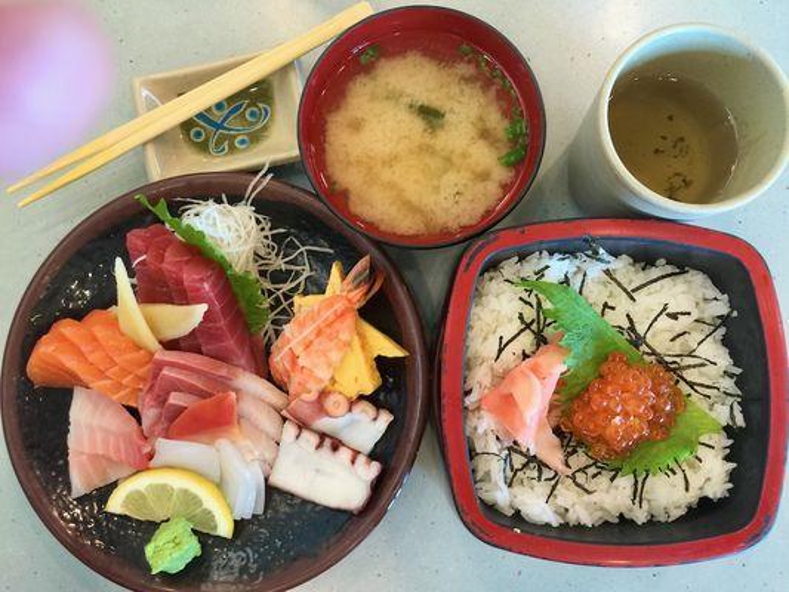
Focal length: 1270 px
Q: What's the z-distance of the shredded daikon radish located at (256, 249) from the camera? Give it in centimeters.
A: 61.2
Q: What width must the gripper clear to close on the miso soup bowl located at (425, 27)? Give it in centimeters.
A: 11.1
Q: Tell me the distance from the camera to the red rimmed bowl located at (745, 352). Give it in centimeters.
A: 56.7
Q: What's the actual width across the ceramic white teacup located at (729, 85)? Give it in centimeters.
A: 8.5
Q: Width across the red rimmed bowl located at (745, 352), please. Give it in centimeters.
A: 15.5
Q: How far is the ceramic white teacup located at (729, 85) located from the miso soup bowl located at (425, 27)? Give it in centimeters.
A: 14.0
